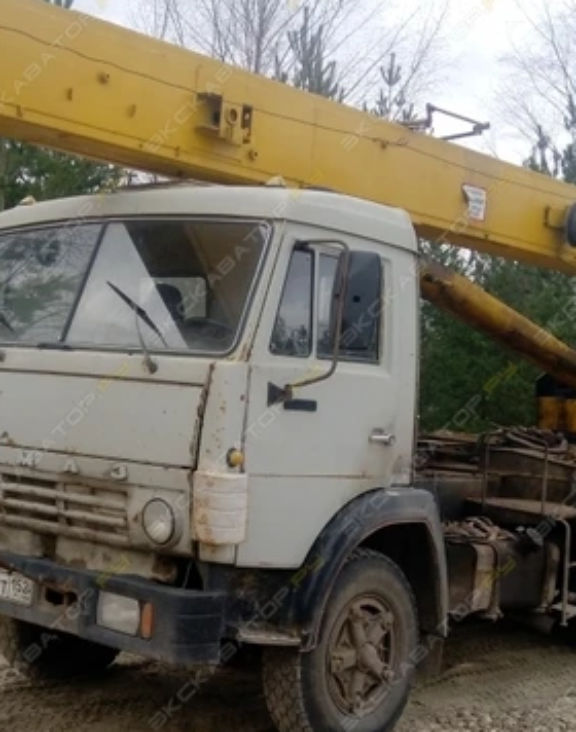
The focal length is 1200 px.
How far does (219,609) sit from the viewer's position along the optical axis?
16.1 ft

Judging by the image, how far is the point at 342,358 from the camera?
5.60 m

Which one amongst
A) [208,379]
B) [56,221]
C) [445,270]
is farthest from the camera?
[445,270]

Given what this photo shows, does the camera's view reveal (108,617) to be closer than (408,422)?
Yes

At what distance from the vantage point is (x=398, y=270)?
606 centimetres

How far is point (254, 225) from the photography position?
213 inches

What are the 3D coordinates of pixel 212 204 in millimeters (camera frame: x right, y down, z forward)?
(-346, -735, 5496)

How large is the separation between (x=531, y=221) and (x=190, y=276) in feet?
11.1

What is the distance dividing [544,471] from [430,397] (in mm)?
4084

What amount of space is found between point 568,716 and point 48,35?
4530 millimetres

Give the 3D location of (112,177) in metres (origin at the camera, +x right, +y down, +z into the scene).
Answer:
(-1.77, -1.88, 12.02)

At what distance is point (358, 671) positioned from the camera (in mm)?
5726

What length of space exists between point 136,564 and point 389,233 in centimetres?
212

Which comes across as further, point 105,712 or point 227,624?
point 105,712

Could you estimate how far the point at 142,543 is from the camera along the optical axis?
5015 mm

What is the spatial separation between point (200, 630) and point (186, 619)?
9cm

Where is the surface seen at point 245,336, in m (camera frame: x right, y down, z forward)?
(-0.18, -0.12, 5.09)

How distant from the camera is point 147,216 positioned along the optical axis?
5626 mm

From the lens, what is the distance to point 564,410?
356 inches

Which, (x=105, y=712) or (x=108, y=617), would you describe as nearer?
(x=108, y=617)

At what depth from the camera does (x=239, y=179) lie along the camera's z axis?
6.07 metres

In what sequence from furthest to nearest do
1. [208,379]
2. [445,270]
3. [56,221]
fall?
[445,270] → [56,221] → [208,379]

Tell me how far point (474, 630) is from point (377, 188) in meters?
3.67
